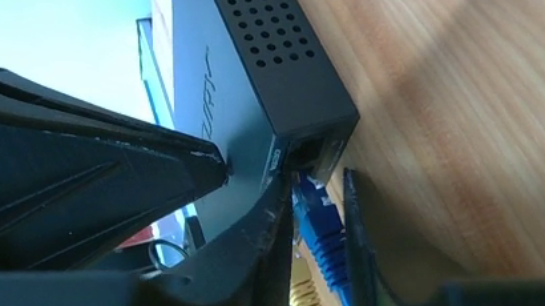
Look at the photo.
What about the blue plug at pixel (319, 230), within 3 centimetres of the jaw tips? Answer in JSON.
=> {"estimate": true}
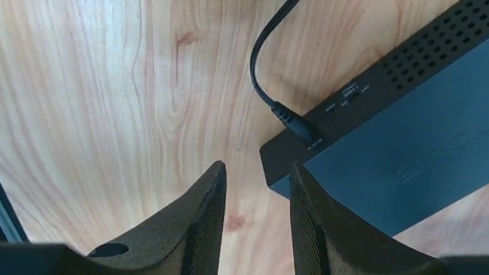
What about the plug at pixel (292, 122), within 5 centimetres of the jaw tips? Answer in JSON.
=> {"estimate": true}
